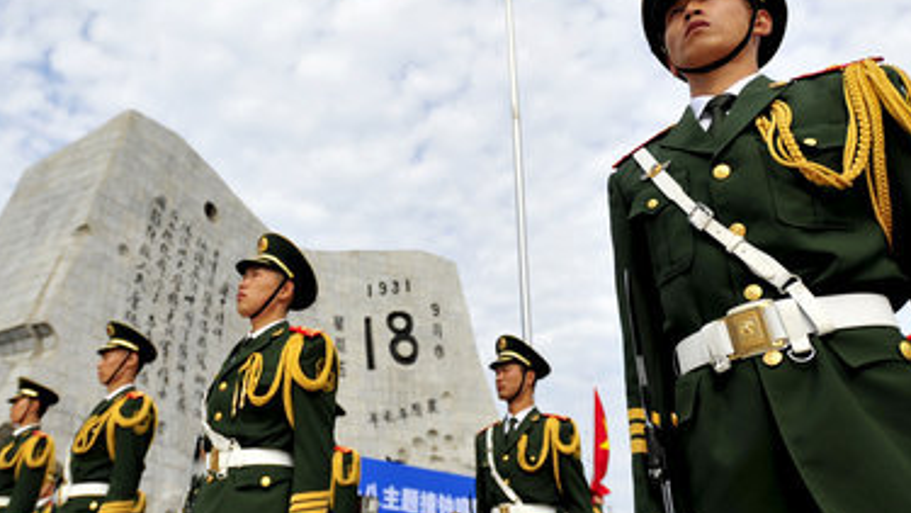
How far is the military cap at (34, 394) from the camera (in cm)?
446.5
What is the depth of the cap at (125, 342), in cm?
342.7
